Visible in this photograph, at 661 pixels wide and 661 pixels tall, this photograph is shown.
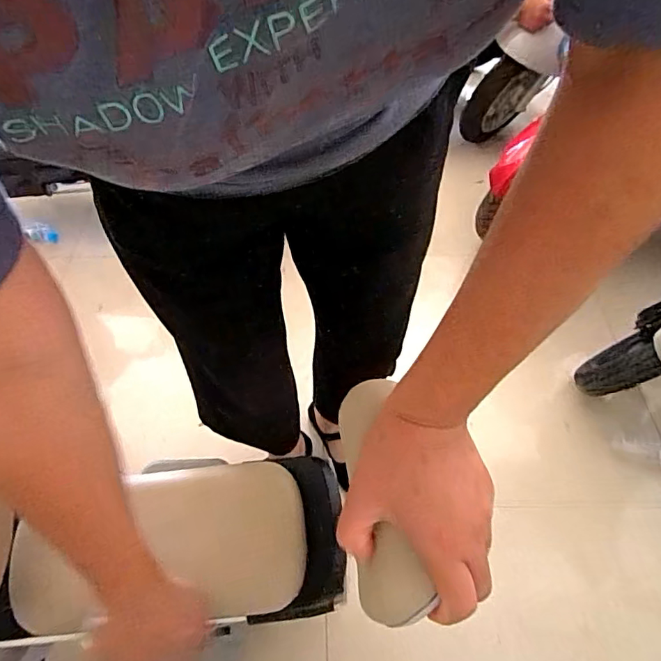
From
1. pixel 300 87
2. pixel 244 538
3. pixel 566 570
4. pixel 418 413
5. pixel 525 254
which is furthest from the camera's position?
pixel 566 570

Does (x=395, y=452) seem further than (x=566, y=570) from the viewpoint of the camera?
No

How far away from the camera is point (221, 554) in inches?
19.01

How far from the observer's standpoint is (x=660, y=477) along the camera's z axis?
3.769 ft

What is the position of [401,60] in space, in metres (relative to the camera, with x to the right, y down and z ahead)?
(0.029, -0.113, 0.216)

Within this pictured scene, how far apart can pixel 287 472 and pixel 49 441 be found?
29.2 centimetres

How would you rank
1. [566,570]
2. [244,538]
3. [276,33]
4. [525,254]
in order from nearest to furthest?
1. [276,33]
2. [525,254]
3. [244,538]
4. [566,570]

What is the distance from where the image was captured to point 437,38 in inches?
8.26

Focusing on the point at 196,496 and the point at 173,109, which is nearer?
the point at 173,109

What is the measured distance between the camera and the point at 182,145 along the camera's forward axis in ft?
0.71

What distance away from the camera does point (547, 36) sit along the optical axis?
0.36 metres

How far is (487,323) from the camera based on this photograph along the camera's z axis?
28.6cm

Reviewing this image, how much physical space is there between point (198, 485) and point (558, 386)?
1.04 meters

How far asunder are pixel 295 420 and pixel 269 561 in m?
0.48

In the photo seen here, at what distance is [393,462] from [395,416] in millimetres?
30

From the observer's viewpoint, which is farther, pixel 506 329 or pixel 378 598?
pixel 378 598

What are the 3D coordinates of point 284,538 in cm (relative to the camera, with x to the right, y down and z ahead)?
(-4.9, 21.5, 50.7)

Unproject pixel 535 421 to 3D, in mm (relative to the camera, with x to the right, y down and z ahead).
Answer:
(504, 227, 1270)

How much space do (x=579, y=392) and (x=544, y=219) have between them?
113.9 cm

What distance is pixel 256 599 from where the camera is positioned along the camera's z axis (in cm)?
47.4

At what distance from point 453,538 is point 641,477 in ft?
3.51

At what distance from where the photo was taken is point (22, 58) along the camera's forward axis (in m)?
0.17

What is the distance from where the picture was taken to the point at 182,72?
0.19 m
